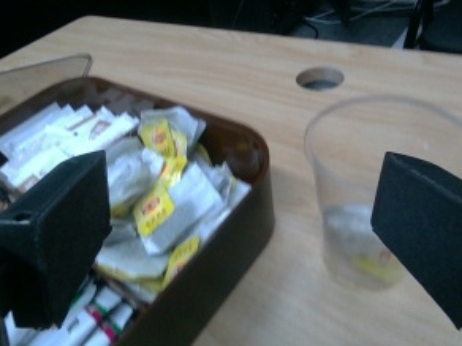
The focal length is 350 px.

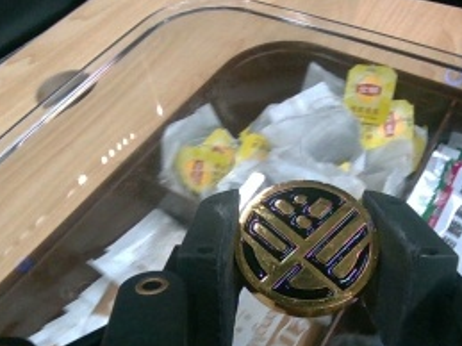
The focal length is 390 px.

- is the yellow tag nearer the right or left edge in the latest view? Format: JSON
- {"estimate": "right"}
